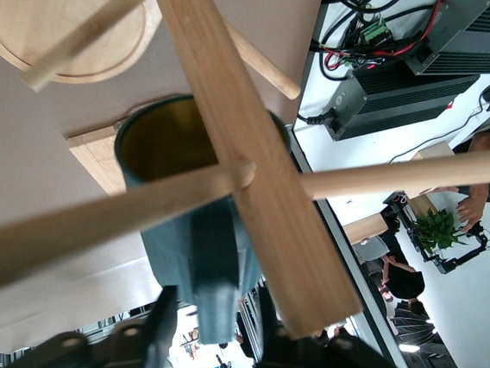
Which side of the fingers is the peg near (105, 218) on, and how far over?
Roughly 0.021 metres to the left for the peg near (105, 218).
